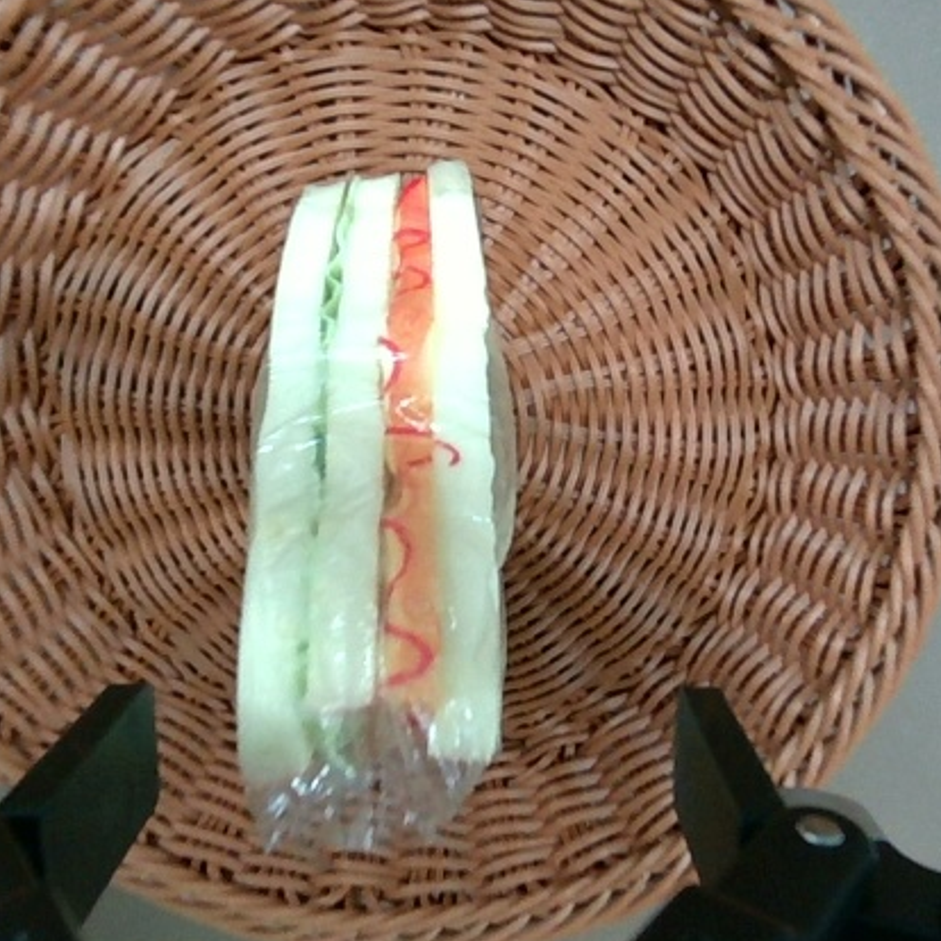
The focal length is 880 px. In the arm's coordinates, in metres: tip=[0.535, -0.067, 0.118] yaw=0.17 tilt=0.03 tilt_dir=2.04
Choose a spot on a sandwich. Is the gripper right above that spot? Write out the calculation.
Sandwich: at (373, 521)
Going straight down, the gripper lands at: (422, 700)
Gap right in the image ≈ -0.010 m
Gap up in the image ≈ 0.030 m
Image right, in the arm's axes = (cos(yaw), sin(yaw)) = (cos(0.17), sin(0.17)) = (0.986, 0.169)
Image up, in the arm's axes = (-sin(yaw), cos(yaw)) = (-0.169, 0.986)
Move = gap right × image right + gap up × image up = -0.010 × (0.986, 0.169) + 0.030 × (-0.169, 0.986) = (-0.015, 0.028) m
Target = tip + move = (0.535, -0.067) + (-0.015, 0.028) = (0.520, -0.039) m
Distance to move = √((-0.015)² + 0.028²) = 0.032 m
Lined up (within 0.02 m)? 0.032 ≥ 0.02, so no
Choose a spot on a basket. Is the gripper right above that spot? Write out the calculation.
Basket: at (778, 339)
Going straight down, the gripper lands at: (422, 700)
Gap right in the image ≈ 0.098 m
Gap up in the image ≈ 0.060 m
Image right, in the arm's axes = (cos(yaw), sin(yaw)) = (cos(0.17), sin(0.17)) = (0.986, 0.169)
Image up, in the arm's axes = (-sin(yaw), cos(yaw)) = (-0.169, 0.986)
Move = gap right × image right + gap up × image up = 0.098 × (0.986, 0.169) + 0.060 × (-0.169, 0.986) = (0.086, 0.076) m
Target = tip + move = (0.535, -0.067) + (0.086, 0.076) = (0.621, 0.009) m
Distance to move = √(0.086² + 0.076²) = 0.115 m
Lined up (within 0.02 m)? 0.115 ≥ 0.02, so no
